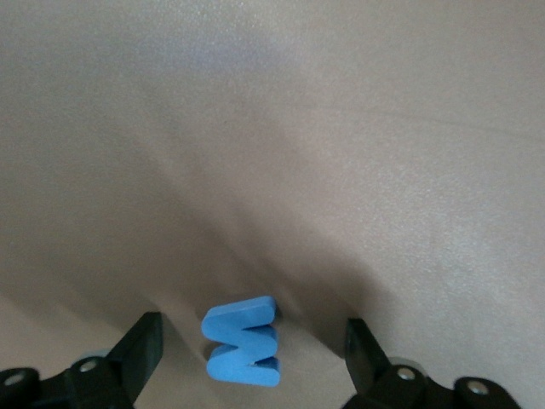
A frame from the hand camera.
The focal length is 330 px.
The lateral move that lines the hand up with the bright blue zigzag letter is 0.4cm to the left.
On the wrist cam picture, the bright blue zigzag letter is away from where the fingers aim, vertically, by 1.6cm up.
